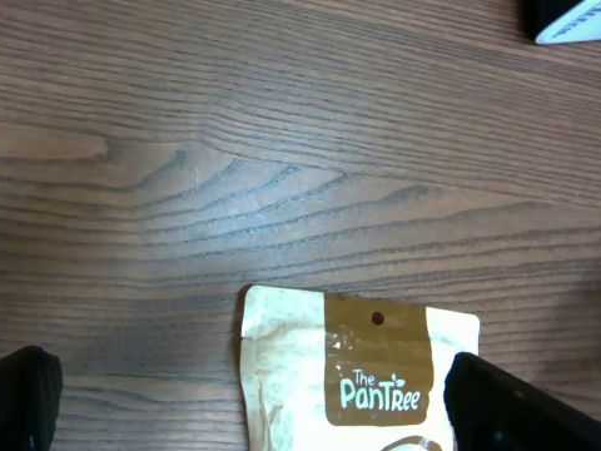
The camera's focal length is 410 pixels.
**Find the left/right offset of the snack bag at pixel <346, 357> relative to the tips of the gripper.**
2.0 in right, roughly.

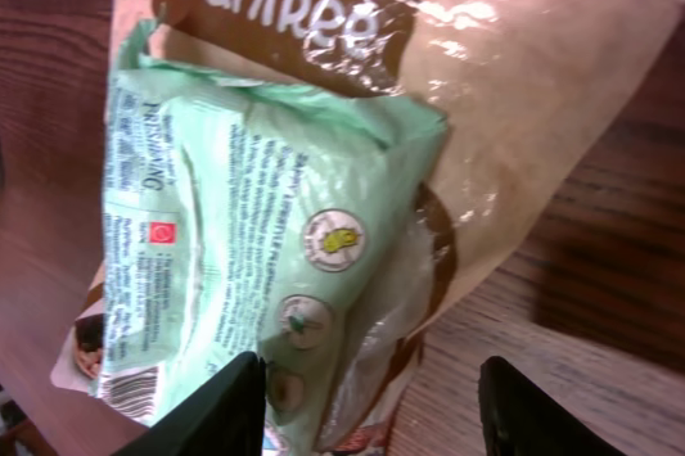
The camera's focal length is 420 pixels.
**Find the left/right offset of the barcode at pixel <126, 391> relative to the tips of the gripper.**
2.8 in left, roughly.

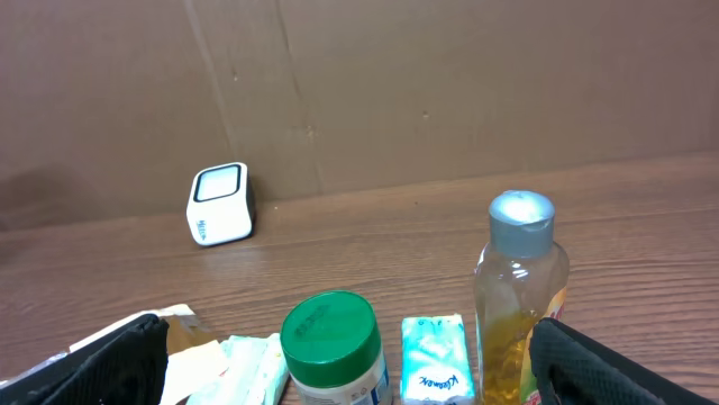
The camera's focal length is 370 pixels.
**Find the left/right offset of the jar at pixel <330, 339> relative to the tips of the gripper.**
0.7 in left, roughly.

